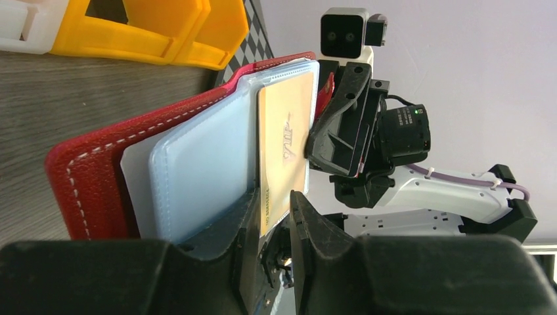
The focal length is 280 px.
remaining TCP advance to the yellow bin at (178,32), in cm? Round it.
18 centimeters ahead.
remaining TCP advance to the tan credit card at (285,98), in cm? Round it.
3 centimeters ahead.
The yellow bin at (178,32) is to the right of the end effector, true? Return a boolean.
false
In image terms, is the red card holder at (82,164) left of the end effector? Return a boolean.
true
